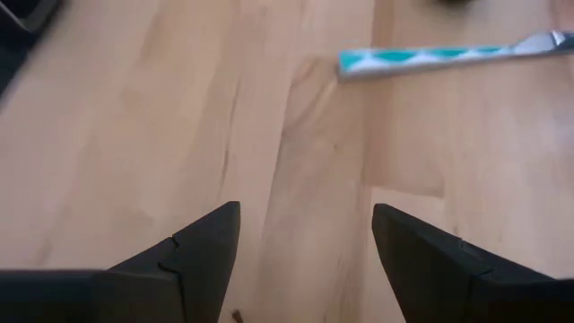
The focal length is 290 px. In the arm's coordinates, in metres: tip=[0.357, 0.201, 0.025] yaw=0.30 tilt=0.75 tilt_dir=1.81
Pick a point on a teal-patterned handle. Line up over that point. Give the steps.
Teal-patterned handle: at (421, 58)
Going straight down, the gripper lands at: (302, 229)
Offset right in the image ≈ 0.073 m
Offset up in the image ≈ 0.102 m
Image right, in the arm's axes = (cos(yaw), sin(yaw)) = (cos(0.30), sin(0.30)) = (0.955, 0.296)
Image up, in the arm's axes = (-sin(yaw), cos(yaw)) = (-0.296, 0.955)
Move = offset right × image right + offset up × image up = 0.073 × (0.955, 0.296) + 0.102 × (-0.296, 0.955) = (0.040, 0.119) m
New position = tip + move = (0.357, 0.201) + (0.040, 0.119) = (0.397, 0.320) m
Length of the move = √(0.040² + 0.119²) = 0.126 m
Lined up before moving (within 0.02 m)? 0.126 ≥ 0.02, so no
